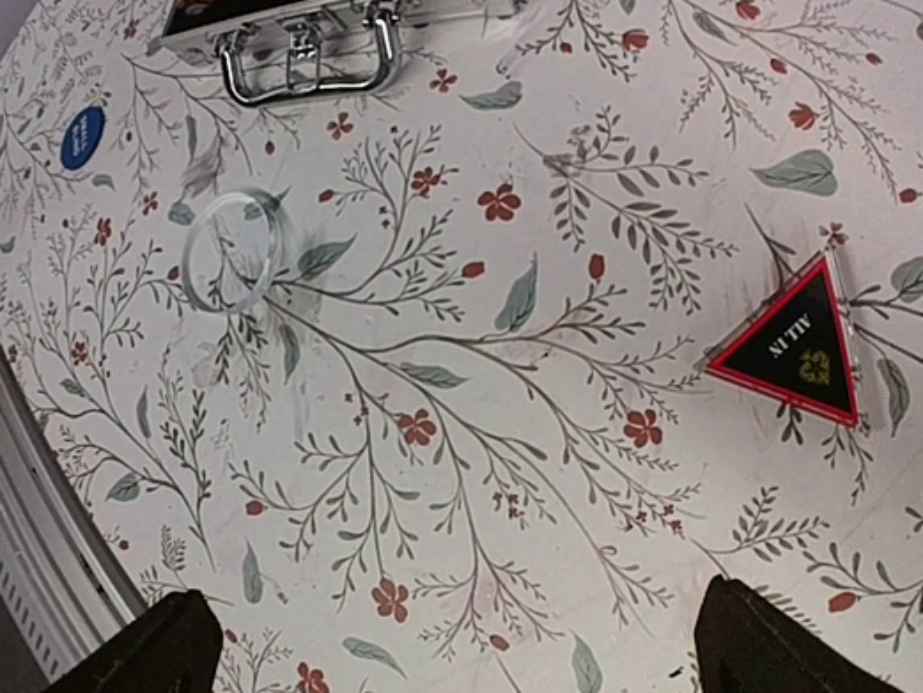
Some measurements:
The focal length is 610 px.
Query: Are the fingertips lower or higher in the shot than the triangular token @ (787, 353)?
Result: Lower.
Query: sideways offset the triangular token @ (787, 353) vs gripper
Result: Right: 11.9 centimetres.
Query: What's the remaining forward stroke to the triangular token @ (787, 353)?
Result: 10.3 centimetres.
